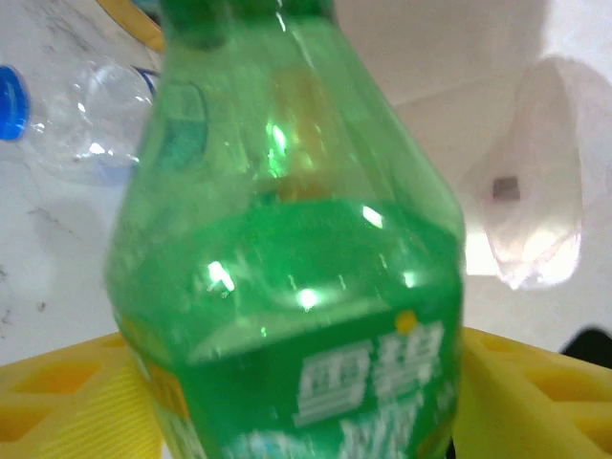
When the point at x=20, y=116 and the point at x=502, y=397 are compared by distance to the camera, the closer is the point at x=502, y=397.
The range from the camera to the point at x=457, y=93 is 43 centimeters.
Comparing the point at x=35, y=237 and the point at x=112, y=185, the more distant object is the point at x=112, y=185.
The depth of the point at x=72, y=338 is 20 centimeters.
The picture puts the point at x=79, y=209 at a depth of 21 centimeters.
